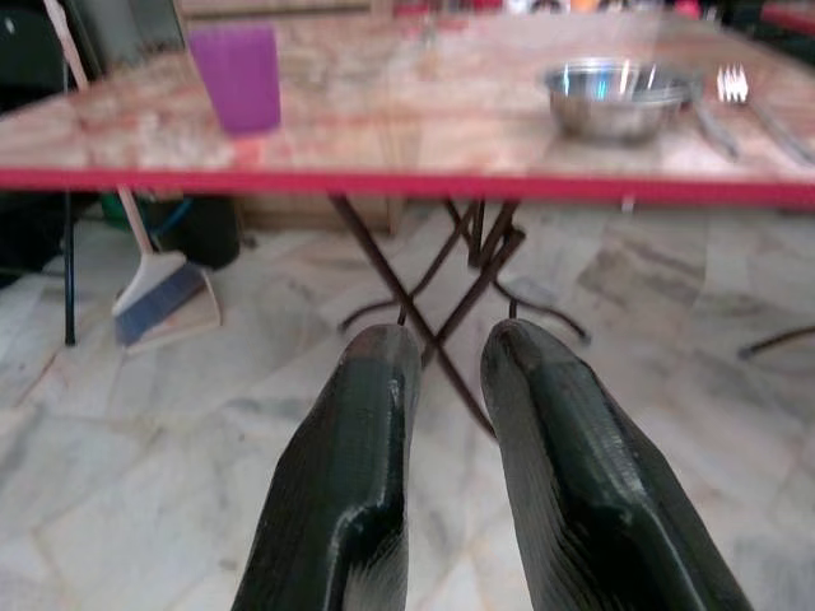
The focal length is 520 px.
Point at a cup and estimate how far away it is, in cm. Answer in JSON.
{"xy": [233, 77], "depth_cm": 44.8}
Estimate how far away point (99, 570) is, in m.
0.885
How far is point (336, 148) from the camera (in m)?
0.446
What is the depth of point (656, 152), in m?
0.396
